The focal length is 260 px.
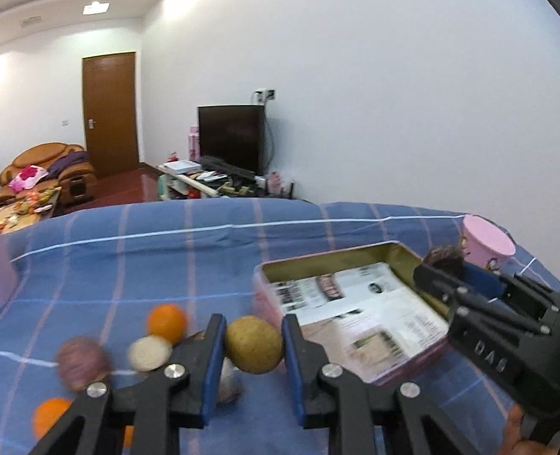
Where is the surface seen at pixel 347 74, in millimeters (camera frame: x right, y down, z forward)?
(355, -779, 1120)

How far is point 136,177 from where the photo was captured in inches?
135.13

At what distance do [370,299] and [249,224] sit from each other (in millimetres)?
172

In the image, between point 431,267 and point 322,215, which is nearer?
point 431,267

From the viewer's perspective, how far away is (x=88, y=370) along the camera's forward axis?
0.405 feet

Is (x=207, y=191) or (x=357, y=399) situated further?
(x=207, y=191)

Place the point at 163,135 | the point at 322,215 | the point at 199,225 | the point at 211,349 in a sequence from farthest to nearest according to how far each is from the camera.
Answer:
1. the point at 163,135
2. the point at 322,215
3. the point at 199,225
4. the point at 211,349

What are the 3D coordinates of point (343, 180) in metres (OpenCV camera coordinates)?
(0.337, -0.249, 1.331)

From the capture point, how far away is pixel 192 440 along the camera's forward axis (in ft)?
0.41

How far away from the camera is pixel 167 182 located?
2.20m

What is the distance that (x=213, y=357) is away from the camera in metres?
0.08

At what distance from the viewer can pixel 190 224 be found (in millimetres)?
309

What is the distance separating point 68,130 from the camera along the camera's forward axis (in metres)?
2.69

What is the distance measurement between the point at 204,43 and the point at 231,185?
4.928 feet

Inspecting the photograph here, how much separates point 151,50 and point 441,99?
3.67 meters

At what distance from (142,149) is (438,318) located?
174.66 inches

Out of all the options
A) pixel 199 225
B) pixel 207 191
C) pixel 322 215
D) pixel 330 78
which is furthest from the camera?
pixel 207 191

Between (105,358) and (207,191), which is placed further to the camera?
(207,191)

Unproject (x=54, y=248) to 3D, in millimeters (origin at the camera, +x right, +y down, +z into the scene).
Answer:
(-312, 19, 258)

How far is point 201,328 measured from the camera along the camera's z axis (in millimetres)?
222

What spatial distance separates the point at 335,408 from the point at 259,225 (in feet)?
0.90

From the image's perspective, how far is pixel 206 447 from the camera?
12.1 centimetres

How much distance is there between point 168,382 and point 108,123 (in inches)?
171.99
